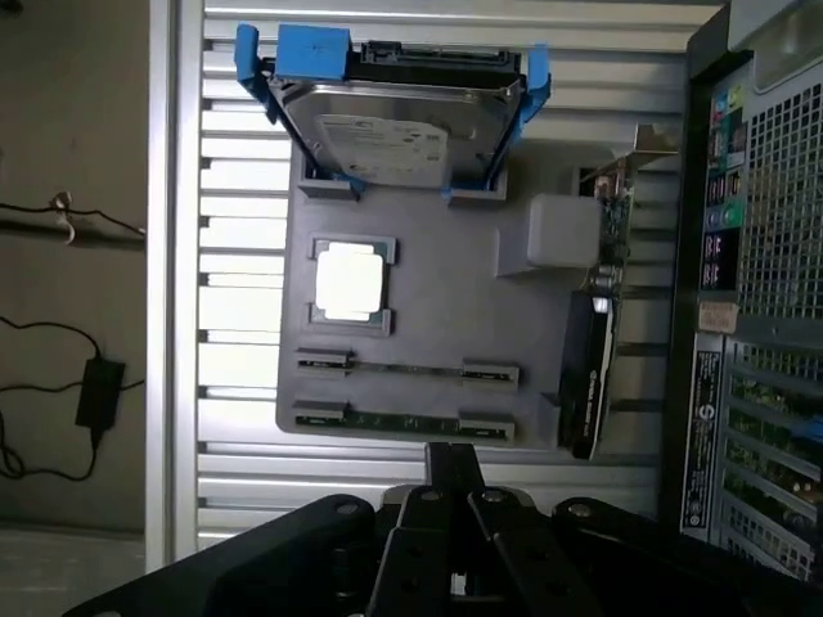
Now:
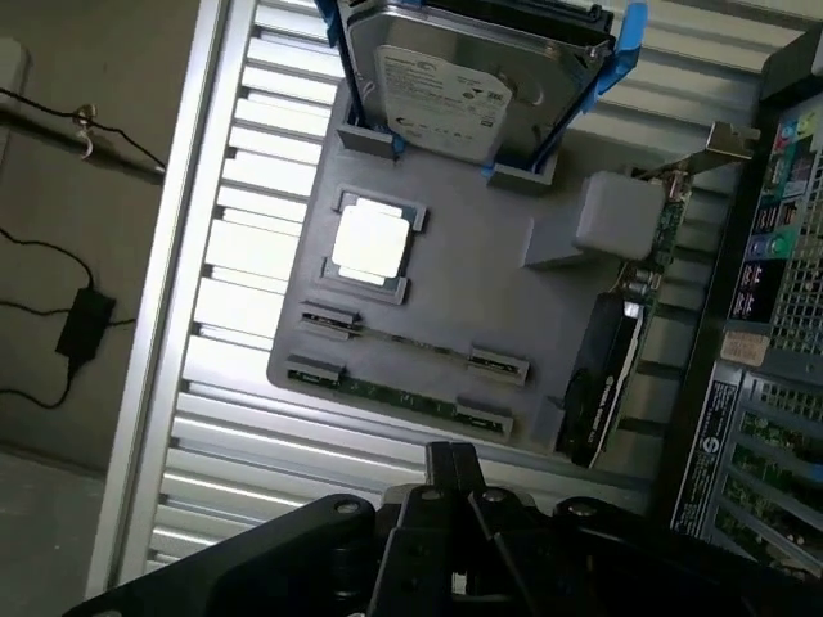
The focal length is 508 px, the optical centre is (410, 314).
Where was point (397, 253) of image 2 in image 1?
[377, 288]
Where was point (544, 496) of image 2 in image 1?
[554, 489]
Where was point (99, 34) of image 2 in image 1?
[61, 111]
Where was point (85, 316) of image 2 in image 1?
[98, 385]
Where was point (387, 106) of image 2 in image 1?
[339, 158]
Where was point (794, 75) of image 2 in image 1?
[713, 54]
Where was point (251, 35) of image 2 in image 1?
[202, 108]
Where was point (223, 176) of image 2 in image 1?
[200, 245]
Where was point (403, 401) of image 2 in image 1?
[407, 425]
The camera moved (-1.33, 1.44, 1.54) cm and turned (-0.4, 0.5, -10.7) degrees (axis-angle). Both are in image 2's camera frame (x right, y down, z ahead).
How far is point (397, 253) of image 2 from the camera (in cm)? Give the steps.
Same point in image 1: (377, 288)
Lens distortion: small
Without the rotation = (377, 288) rotated by (0.4, -0.5, 10.7) degrees = (378, 278)
Disparity in y = 278 - 253 = 25 px
Pixels from centre = 278 - 314 = -36 px
Depth = (focal length × move down - pixels from centre × move ahead) / disparity = (508 × 1.44 - (-36) × 1.54) / 25 = (731.52 - (-55.44)) / 25 = 786.96 / 25 = 31.5 cm
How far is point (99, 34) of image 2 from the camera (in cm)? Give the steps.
Same point in image 1: (61, 111)
Lens distortion: small
Without the rotation = (61, 111) rotated by (0.4, -0.5, 10.7) degrees = (98, 43)
Disparity in y = 43 - 34 = 9 px, too small to triangulate
Depth by eye ≈ 115.1 cm
